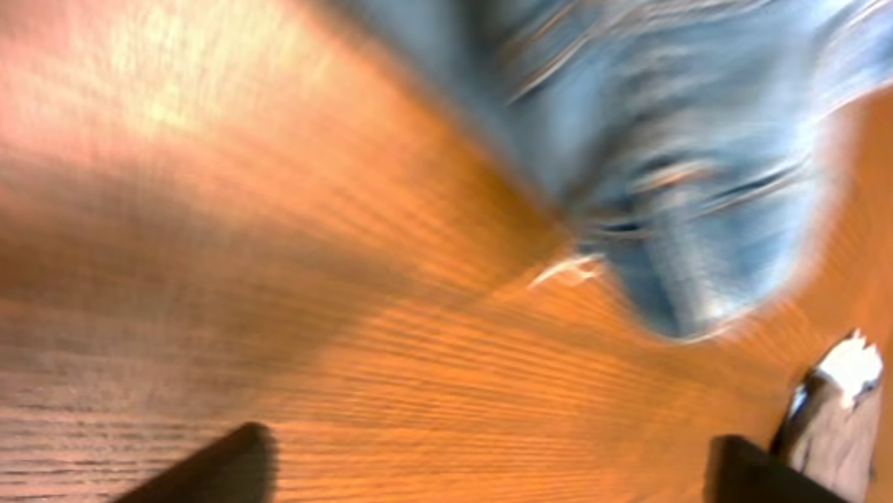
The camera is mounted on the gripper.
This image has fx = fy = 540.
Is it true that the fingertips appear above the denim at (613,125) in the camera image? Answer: No.
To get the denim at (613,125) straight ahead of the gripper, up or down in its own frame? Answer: Up.
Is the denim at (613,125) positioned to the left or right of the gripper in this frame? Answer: Right.
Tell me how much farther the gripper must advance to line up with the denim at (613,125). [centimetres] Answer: 6.4 centimetres.
